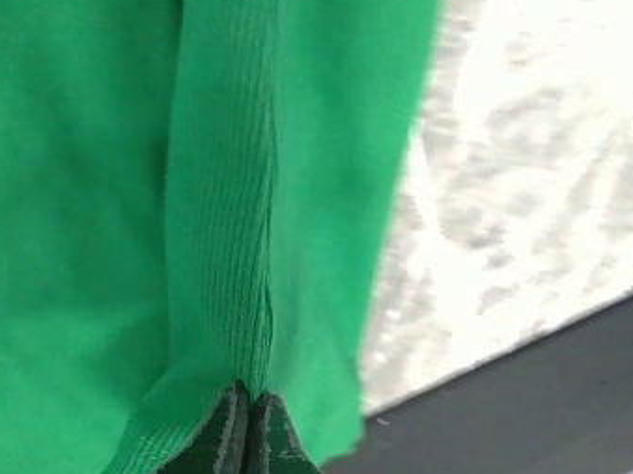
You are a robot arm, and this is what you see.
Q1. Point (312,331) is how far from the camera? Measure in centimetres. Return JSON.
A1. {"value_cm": 21.1}

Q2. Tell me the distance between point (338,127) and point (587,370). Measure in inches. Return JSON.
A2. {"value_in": 7.1}

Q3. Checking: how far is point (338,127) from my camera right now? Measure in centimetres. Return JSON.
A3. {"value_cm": 20.0}

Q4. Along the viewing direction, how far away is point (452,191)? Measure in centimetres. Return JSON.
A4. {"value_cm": 23.7}

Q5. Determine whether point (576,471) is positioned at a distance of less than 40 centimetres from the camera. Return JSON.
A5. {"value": true}

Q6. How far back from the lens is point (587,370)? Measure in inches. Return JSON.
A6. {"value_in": 12.4}

